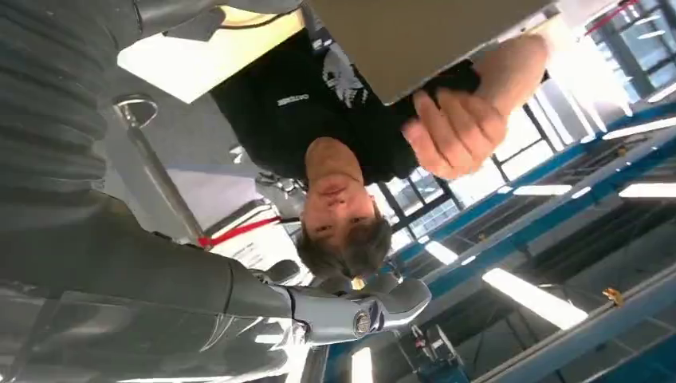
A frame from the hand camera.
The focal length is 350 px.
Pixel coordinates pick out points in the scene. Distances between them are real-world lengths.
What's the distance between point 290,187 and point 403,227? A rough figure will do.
366cm
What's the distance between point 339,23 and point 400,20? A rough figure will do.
8cm
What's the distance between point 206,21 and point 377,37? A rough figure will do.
22cm
